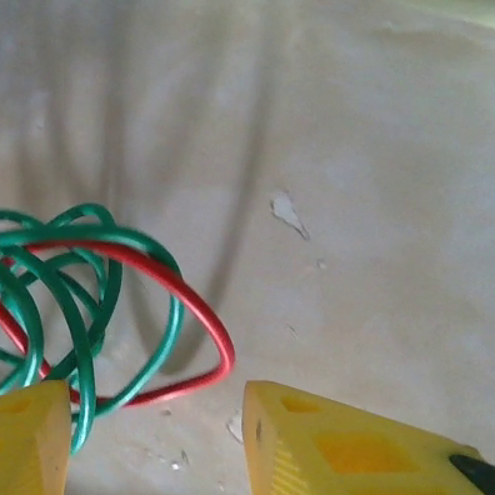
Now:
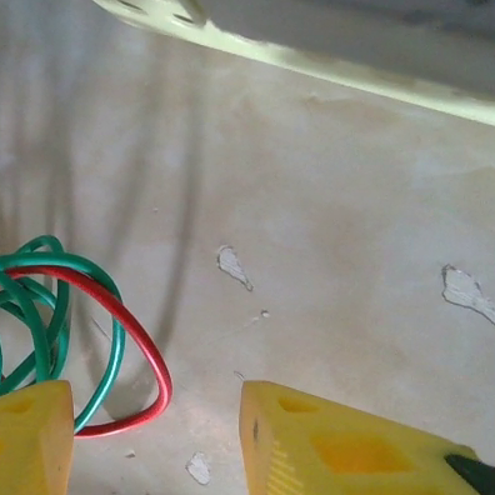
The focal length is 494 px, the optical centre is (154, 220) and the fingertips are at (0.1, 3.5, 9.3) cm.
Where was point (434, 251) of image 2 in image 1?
out of view
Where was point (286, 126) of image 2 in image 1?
[355, 60]
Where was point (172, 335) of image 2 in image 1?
[225, 291]
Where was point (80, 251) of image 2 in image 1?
[121, 201]
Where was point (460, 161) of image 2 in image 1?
out of view
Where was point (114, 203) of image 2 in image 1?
[158, 145]
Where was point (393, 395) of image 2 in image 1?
[460, 353]
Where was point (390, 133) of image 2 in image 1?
[473, 66]
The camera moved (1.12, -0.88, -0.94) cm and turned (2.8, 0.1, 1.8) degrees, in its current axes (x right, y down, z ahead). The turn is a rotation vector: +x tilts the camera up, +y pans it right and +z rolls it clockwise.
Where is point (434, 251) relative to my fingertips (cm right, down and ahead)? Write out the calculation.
In image 1: out of view, so can't triangulate
Depth by eye ≈ 10.9 cm
Right of the camera = (x - centre x) * depth / focal length = (434 - 154) * 10.9 / 494 = 6.2 cm
Down from the camera = (y - centre y) * depth / focal length = (251 - 220) * 10.9 / 494 = 0.7 cm
From the fingertips = (right, down, depth) - fingertips = (6.2, 0.7, 10.9) - (0.1, 3.5, 9.3) = (6.1, -2.8, 1.6) cm
Between the fingers? no
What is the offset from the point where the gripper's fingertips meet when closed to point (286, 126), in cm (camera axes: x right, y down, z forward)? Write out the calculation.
In image 1: (355, 60)
Lens distortion: small
Corrected for the turn = (355, 60) rotated by (-2.8, -0.1, -1.8) degrees = (346, 80)
Parallax in x = 346 - 286 = 60 px
Pixels from centre = 346 - 154 = 192 px
Depth = (focal length * move right - pixels from centre * move ahead) / parallax = (494 * 1.12 - 192 * (-0.94)) / 60 = (553.28 - (-180.48)) / 60 = 733.76 / 60 = 12.2 cm
Right of the camera = (x - centre x) * depth / focal length = (286 - 154) * 12.2 / 494 = 3.3 cm
Down from the camera = (y - centre y) * depth / focal length = (126 - 220) * 12.2 / 494 = -2.3 cm
From the fingertips = (right, down, depth) - fingertips = (3.3, -2.3, 12.2) - (0.1, 3.5, 9.3) = (3.2, -5.8, 2.9) cm
Between the fingers? no
